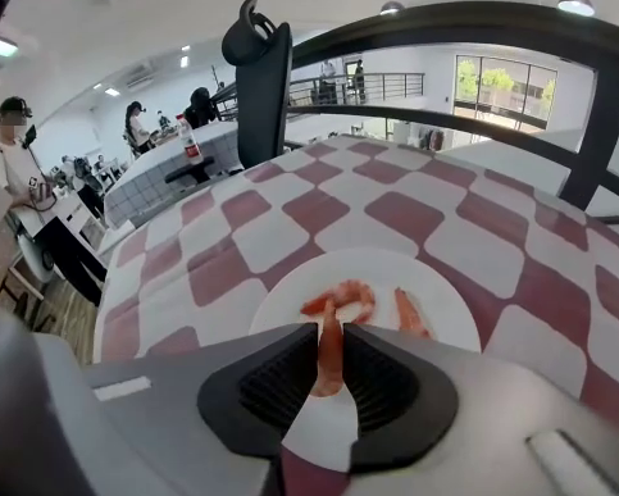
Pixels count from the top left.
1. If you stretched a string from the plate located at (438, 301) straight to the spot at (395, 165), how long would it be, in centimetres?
24.5cm
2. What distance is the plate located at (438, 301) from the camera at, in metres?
0.119m
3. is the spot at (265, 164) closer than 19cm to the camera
no
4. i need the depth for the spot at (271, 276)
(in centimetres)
18.4cm
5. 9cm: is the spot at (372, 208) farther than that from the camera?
yes
